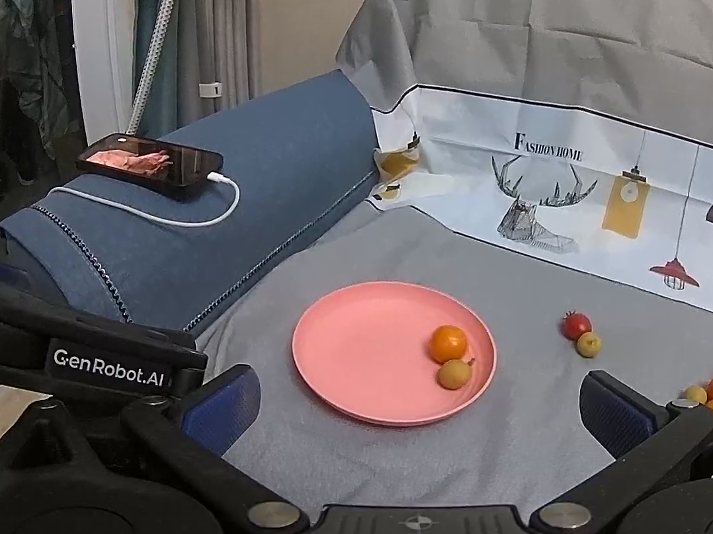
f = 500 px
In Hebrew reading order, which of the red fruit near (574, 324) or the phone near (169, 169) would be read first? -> the red fruit
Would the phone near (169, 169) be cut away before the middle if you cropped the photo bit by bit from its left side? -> yes
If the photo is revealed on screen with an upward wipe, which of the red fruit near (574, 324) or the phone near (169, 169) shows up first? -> the red fruit
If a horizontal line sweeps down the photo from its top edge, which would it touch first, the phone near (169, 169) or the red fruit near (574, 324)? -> the phone
